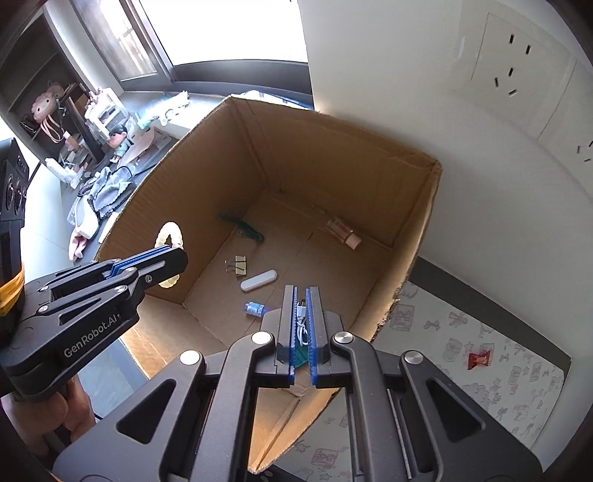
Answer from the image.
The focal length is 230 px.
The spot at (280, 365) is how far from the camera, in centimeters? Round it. roughly 7 centimeters
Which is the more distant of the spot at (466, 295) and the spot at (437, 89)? the spot at (466, 295)
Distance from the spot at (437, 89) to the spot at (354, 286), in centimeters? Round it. roughly 28 centimeters
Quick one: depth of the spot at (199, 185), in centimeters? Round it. roughly 30 centimeters
